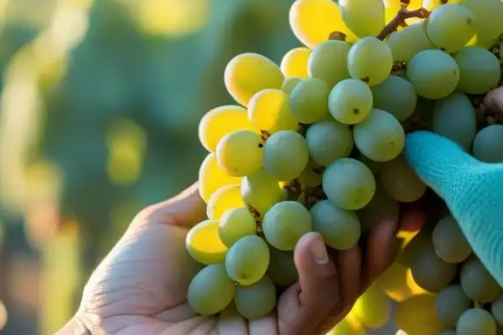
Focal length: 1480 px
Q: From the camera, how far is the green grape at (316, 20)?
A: 59.1 cm
